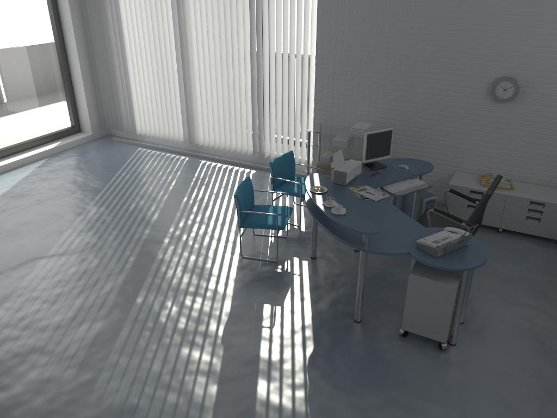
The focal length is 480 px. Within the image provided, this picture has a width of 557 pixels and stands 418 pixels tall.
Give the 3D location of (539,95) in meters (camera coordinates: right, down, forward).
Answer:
(2.79, -1.21, 5.17)

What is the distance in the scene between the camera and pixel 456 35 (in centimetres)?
531

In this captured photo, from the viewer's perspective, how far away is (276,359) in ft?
12.1

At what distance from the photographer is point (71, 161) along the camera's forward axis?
756 cm

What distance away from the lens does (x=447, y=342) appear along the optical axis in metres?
3.86

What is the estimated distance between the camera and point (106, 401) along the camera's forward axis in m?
3.33

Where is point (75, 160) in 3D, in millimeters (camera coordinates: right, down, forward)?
(-3200, -767, 7599)

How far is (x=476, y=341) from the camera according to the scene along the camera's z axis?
12.7ft

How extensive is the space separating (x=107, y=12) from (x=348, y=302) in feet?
19.8

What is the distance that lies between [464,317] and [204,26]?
5.21 metres

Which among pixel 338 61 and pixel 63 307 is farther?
pixel 338 61

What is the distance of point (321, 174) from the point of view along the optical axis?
466 cm

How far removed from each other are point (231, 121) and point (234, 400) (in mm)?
4759

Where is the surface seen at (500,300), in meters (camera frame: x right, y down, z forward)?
(2.00, 0.82, 4.36)

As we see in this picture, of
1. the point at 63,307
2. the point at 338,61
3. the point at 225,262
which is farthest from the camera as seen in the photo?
the point at 338,61

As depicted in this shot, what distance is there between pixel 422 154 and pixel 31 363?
4739mm

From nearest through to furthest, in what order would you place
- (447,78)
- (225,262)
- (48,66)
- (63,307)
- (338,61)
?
1. (63,307)
2. (225,262)
3. (447,78)
4. (338,61)
5. (48,66)

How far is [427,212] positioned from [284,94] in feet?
9.85

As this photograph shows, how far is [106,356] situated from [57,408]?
0.53 metres

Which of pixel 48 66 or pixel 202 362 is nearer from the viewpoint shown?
pixel 202 362

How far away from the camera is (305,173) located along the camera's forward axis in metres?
7.09

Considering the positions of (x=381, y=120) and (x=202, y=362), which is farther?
(x=381, y=120)

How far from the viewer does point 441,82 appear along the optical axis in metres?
5.58
